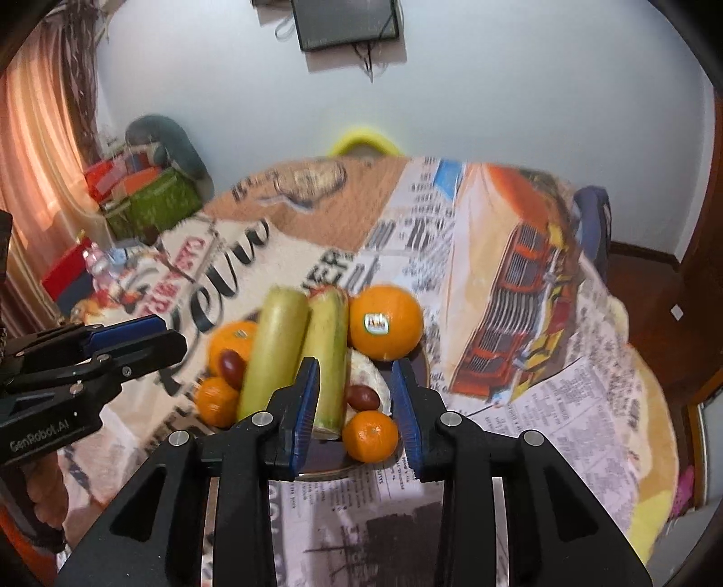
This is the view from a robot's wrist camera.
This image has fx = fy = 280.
Any idea how far the point at (363, 142) is from the point at (176, 376)? (Unit: centimetres) A rough figure will do.

114 cm

Let me know the depth of the point at (384, 341). (Unit: centimetres) A rough figure will do.

21 cm

Which one is closer up, the point at (570, 398) or the point at (174, 133)?

the point at (570, 398)

